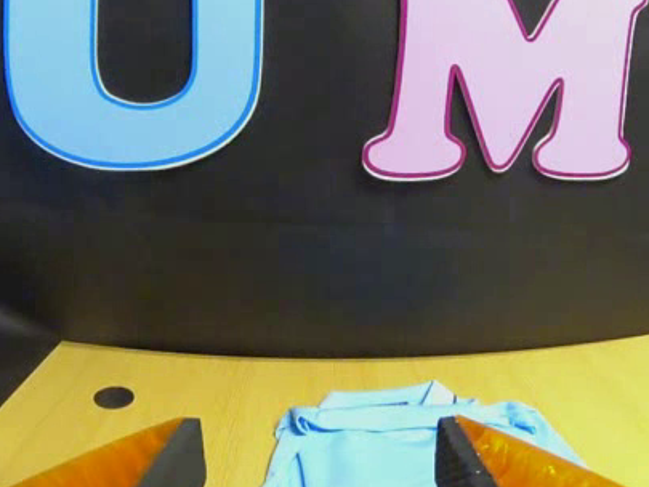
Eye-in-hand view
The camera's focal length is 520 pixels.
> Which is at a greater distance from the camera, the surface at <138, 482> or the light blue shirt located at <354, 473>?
The light blue shirt located at <354, 473> is further.
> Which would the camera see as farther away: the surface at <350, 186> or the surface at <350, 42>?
The surface at <350, 186> sits farther back.
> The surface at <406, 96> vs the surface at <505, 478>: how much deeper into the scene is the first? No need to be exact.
The gap is 0.42 m.
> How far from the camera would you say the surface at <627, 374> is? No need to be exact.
0.66 m.
